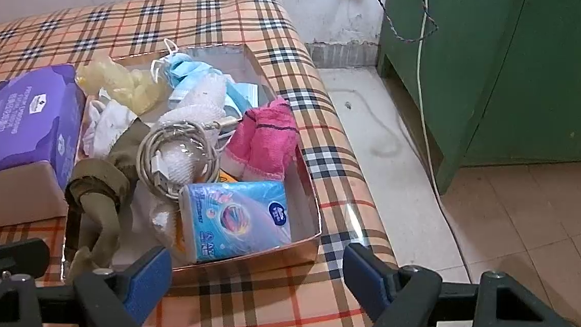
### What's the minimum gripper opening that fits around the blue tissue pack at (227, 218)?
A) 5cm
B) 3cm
A

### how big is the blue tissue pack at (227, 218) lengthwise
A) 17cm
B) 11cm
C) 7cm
C

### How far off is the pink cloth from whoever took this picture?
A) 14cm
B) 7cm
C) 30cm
C

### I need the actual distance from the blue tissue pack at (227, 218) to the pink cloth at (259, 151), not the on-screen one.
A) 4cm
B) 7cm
B

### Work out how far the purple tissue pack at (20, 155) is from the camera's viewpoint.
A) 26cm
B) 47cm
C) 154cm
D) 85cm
A

